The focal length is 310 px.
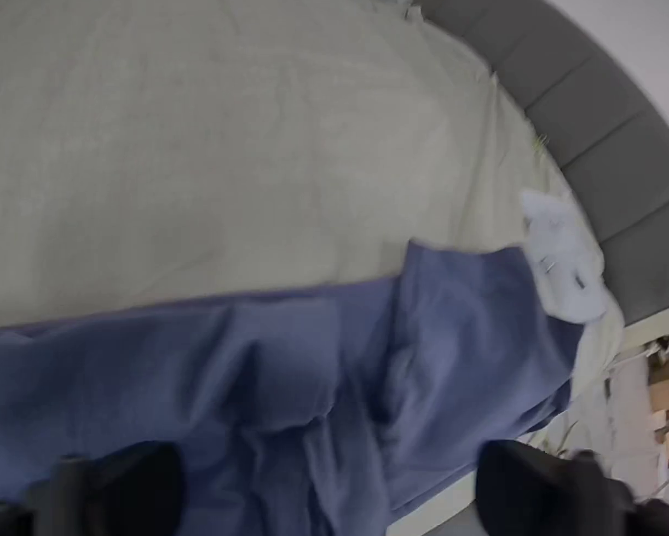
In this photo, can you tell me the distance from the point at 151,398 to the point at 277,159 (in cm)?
17.5

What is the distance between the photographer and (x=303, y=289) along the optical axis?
184 millimetres

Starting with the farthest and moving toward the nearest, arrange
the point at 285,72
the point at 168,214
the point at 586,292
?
the point at 586,292 → the point at 285,72 → the point at 168,214

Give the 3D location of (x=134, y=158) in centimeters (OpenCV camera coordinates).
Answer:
(-12.6, -7.3, 16.4)

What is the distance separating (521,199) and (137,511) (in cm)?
50.7

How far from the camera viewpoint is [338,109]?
10.90 inches

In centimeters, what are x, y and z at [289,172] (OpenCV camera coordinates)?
(-3.2, -6.9, 21.7)

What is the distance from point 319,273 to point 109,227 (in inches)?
5.10

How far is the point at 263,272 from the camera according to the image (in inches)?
6.97

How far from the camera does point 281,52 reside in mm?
281

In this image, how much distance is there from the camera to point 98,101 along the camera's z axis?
16.5cm

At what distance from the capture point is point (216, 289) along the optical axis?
0.527 feet

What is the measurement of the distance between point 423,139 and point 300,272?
23.9 cm

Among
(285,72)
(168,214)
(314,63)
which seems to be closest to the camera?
(168,214)

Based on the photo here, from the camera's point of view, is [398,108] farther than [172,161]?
Yes

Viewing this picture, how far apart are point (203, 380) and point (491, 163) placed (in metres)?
0.434

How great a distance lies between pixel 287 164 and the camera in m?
0.219

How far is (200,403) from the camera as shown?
0.118 m

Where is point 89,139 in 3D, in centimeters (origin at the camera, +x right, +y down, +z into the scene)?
(-16.0, -9.0, 15.3)

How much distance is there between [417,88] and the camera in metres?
0.390

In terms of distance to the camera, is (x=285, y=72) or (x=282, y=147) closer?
(x=282, y=147)

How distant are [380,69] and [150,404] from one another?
1.433ft

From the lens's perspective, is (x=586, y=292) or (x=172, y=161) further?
(x=586, y=292)
